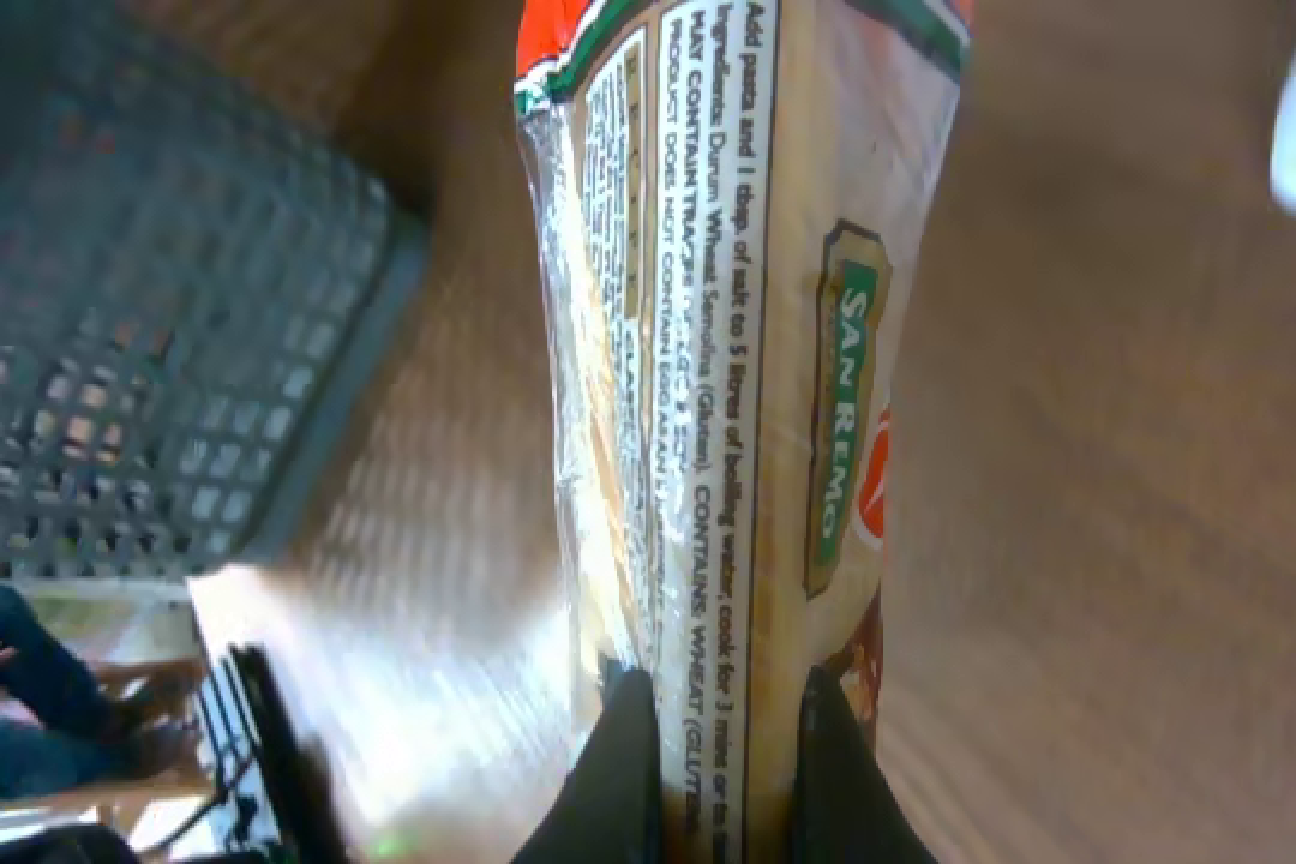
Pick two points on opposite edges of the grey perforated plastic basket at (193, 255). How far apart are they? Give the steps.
Physical span ≈ 36.7 cm
Edges: (193, 56), (193, 572)
Span in the image = 572 − 56 = 516 px
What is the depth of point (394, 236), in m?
0.60
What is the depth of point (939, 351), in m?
0.35
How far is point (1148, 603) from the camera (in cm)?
28.1
